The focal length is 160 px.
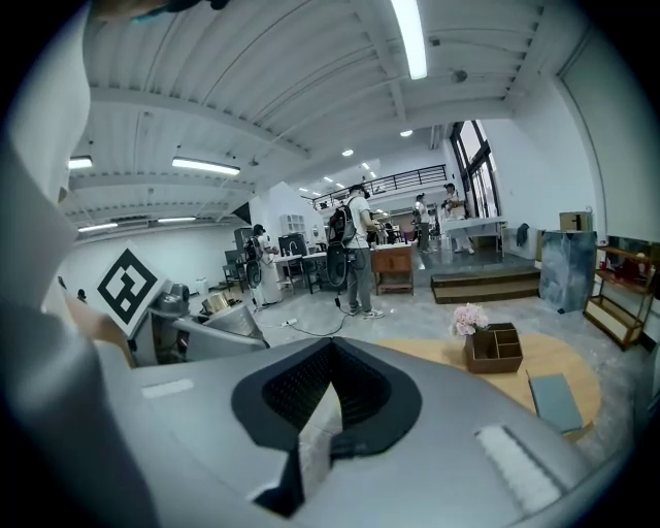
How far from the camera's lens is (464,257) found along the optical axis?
7.844ft

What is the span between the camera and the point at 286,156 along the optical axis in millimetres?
2642

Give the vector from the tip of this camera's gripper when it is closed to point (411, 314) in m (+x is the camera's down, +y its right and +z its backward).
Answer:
(0.531, 0.921, -1.505)

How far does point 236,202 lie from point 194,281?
3235mm

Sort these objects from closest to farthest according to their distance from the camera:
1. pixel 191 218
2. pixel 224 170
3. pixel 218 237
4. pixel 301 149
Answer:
pixel 224 170 < pixel 301 149 < pixel 191 218 < pixel 218 237

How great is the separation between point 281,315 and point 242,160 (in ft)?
9.584

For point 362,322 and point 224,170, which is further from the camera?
point 224,170

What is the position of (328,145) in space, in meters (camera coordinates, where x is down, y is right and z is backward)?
(-2.145, -0.057, -2.469)

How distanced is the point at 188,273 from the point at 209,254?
1.073 metres

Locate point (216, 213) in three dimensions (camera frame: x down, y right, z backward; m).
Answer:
(-1.759, -4.163, -4.737)

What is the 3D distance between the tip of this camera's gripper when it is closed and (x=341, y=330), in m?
1.635

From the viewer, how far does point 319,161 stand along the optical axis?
278.3 cm

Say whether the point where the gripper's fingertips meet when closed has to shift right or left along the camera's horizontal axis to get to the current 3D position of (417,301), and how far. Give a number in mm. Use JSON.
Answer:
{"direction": "right", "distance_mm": 1131}

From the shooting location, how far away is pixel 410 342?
61.5cm

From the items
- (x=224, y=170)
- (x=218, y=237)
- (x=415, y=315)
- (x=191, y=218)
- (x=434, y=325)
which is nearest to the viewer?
(x=434, y=325)

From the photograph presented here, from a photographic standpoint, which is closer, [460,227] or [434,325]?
[434,325]

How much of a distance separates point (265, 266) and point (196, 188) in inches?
110.74

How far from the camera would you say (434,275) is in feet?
6.843

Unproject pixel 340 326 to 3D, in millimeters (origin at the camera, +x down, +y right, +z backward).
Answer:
(717, 104, -1677)

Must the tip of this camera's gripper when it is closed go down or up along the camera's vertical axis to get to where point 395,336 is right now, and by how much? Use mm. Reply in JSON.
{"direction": "down", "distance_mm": 632}

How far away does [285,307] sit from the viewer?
8.191 feet

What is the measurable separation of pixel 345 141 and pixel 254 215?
120.43 inches

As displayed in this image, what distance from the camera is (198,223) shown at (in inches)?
180.74

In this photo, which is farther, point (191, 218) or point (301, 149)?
point (191, 218)

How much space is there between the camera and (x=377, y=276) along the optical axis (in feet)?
7.990

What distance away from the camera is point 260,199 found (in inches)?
145.46

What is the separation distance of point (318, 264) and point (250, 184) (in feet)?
9.081
